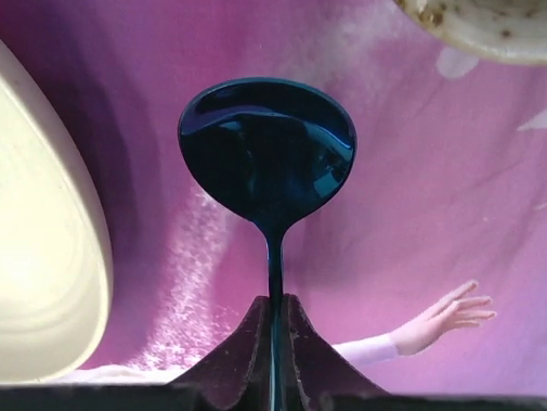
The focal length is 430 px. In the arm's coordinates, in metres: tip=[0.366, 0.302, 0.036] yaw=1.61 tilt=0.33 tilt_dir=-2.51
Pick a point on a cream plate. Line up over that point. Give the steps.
Cream plate: at (26, 266)
Spot straight below the gripper: (283, 281)
Gap right in the picture ≈ -0.107 m
Gap up in the picture ≈ -0.007 m (measured parallel to the ground, though from here the point appears above the landing spot)
Picture right, in the arm's axes = (cos(yaw), sin(yaw)) = (cos(1.61), sin(1.61)) = (-0.039, 0.999)
Picture up, in the arm's axes = (-sin(yaw), cos(yaw)) = (-0.999, -0.039)
Move = gap right × picture right + gap up × picture up = -0.107 × (-0.039, 0.999) + (-0.007) × (-0.999, -0.039) = (0.011, -0.107) m
Goal = tip + move = (0.366, 0.302) + (0.011, -0.107) = (0.377, 0.195) m
Length of the move = √(0.011² + (-0.107)²) = 0.108 m
Lined up to begin with (within 0.02 m)? 0.108 ≥ 0.02, so no
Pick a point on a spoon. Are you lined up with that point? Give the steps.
Spoon: at (268, 144)
Spot straight below the gripper: (283, 281)
Gap right in the picture ≈ -0.001 m
Gap up in the picture ≈ 0.060 m
Picture right, in the arm's axes = (cos(yaw), sin(yaw)) = (cos(1.61), sin(1.61)) = (-0.039, 0.999)
Picture up, in the arm's axes = (-sin(yaw), cos(yaw)) = (-0.999, -0.039)
Move = gap right × picture right + gap up × picture up = -0.001 × (-0.039, 0.999) + 0.060 × (-0.999, -0.039) = (-0.060, -0.003) m
Goal = tip + move = (0.366, 0.302) + (-0.060, -0.003) = (0.306, 0.299) m
Length of the move = √((-0.060)² + (-0.003)²) = 0.060 m
Lined up (within 0.02 m)? 0.060 ≥ 0.02, so no
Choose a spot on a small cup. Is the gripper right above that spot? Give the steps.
Small cup: at (518, 22)
Spot straight below the gripper: (283, 281)
Gap right in the picture ≈ 0.047 m
Gap up in the picture ≈ 0.091 m
Picture right, in the arm's axes = (cos(yaw), sin(yaw)) = (cos(1.61), sin(1.61)) = (-0.039, 0.999)
Picture up, in the arm's axes = (-sin(yaw), cos(yaw)) = (-0.999, -0.039)
Move = gap right × picture right + gap up × picture up = 0.047 × (-0.039, 0.999) + 0.091 × (-0.999, -0.039) = (-0.093, 0.043) m
Goal = tip + move = (0.366, 0.302) + (-0.093, 0.043) = (0.273, 0.345) m
Length of the move = √((-0.093)² + 0.043²) = 0.102 m
Lined up (within 0.02 m)? 0.102 ≥ 0.02, so no
